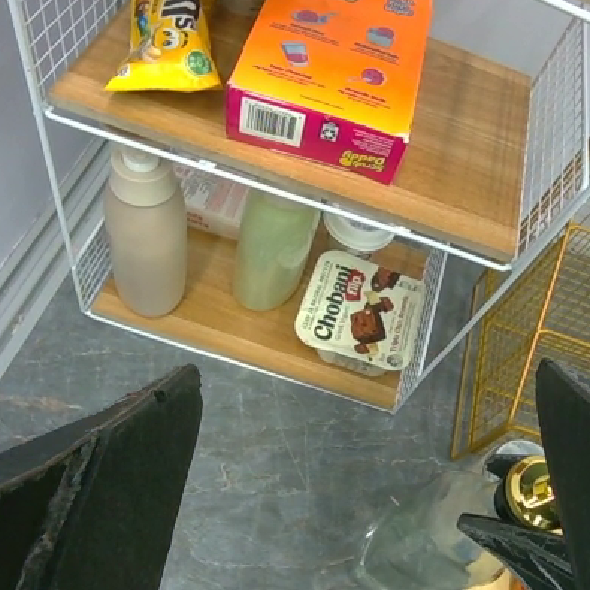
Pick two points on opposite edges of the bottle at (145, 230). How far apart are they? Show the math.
Actual size ≈ 5.7 cm
Edges: (108, 230), (185, 230)
Size in the image = 185 − 108 = 77 px
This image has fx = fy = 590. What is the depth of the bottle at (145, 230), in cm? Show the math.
Depth = focal length × actual size ÷ size in the image = 590 × 5.7 ÷ 77 = 43.7 cm
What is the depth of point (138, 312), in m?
0.53
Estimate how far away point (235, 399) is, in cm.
52.7
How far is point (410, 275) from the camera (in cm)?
61.0
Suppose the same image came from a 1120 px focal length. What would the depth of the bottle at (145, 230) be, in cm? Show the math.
Depth = focal length × actual size ÷ size in the image = 1120 × 5.7 ÷ 77 = 82.9 cm
